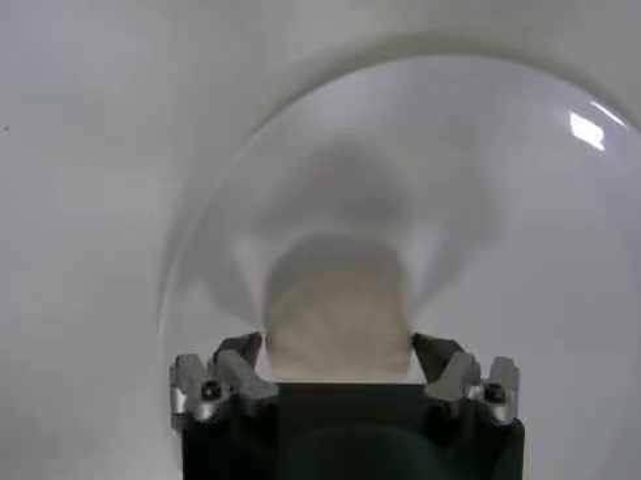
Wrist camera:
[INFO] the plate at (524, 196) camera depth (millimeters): 259
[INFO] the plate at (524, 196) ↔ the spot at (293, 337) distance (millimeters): 161
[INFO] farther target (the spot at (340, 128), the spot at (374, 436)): spot at (340, 128)
